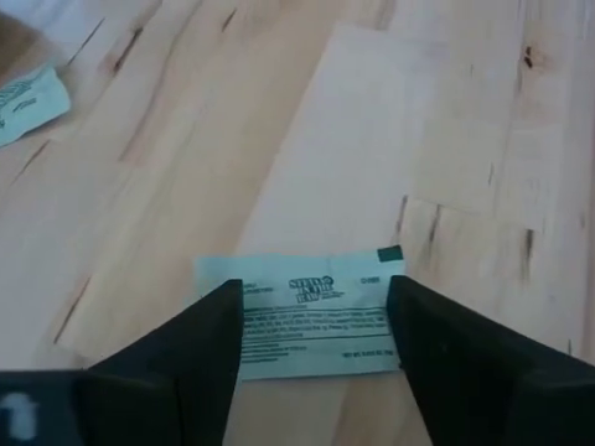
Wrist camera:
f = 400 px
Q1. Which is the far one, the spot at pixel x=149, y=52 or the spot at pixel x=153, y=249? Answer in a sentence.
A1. The spot at pixel x=149, y=52 lies farther out.

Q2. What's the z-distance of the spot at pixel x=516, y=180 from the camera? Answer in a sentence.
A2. That's 4.3 in.

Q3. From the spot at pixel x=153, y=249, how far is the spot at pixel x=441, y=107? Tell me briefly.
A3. 3.6 in

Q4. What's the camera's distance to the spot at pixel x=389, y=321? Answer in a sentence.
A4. Its depth is about 3.9 in.

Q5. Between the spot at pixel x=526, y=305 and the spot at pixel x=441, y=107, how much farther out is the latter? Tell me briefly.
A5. by 0.9 in

